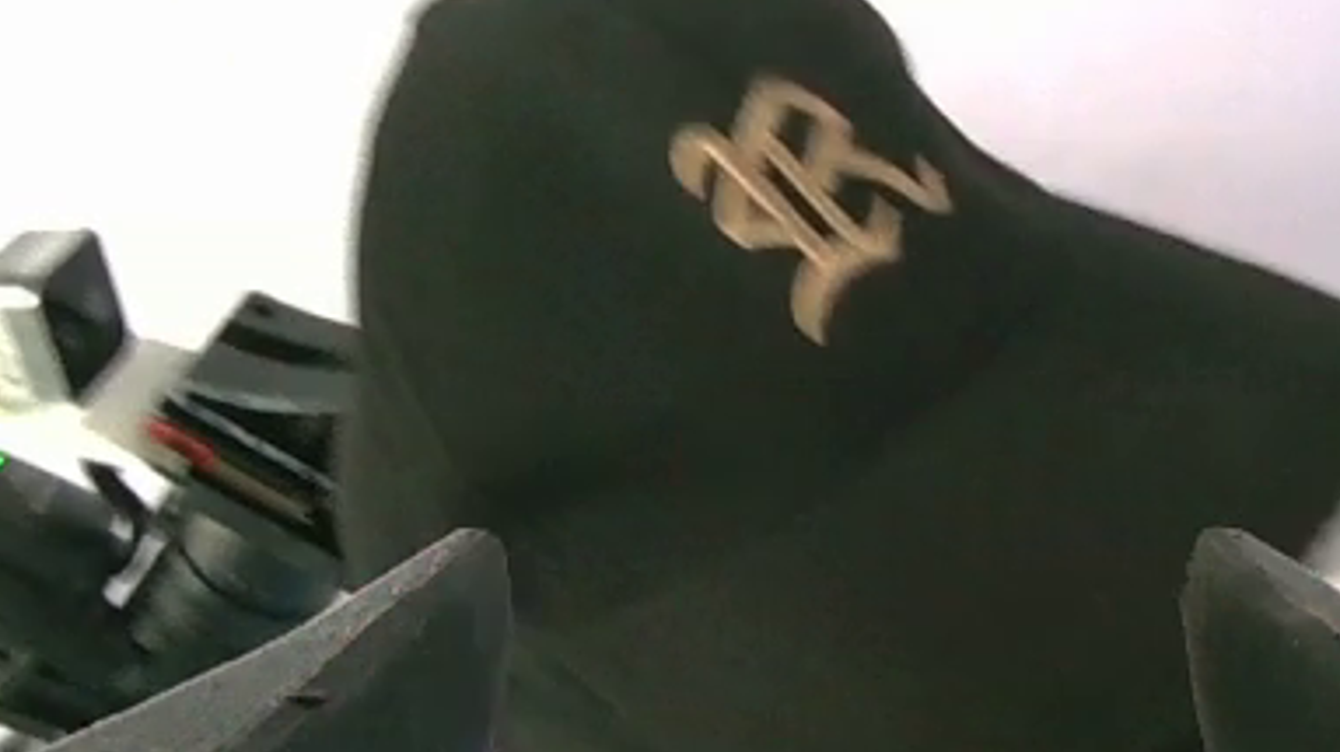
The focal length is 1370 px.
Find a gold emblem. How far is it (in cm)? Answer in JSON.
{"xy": [809, 194], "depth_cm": 27.3}
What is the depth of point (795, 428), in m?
0.26
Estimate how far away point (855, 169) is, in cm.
27.7
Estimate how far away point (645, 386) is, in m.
0.27
